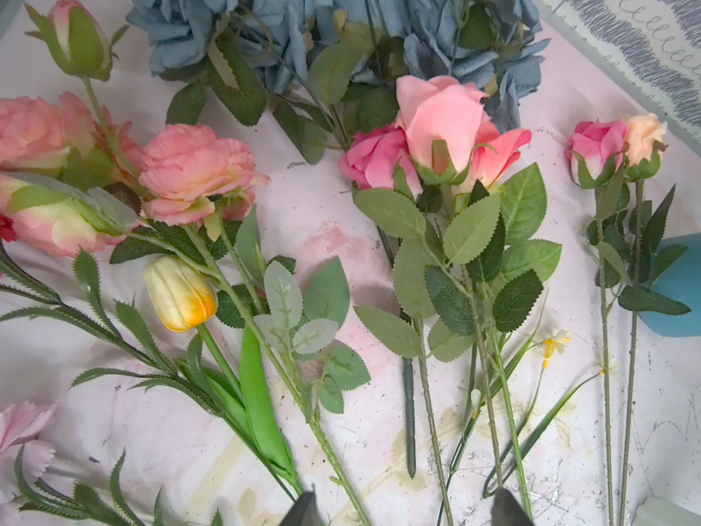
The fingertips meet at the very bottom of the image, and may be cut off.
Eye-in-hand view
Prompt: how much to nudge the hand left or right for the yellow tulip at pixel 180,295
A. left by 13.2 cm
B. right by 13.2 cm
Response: A.

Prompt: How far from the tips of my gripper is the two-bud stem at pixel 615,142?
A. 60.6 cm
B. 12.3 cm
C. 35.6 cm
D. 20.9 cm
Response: C.

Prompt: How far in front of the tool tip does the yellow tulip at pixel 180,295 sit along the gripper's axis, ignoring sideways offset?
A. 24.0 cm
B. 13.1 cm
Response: B.

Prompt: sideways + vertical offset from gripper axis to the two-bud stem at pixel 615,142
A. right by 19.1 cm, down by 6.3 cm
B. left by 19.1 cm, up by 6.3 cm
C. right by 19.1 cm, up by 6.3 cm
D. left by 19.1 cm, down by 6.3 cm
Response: C.

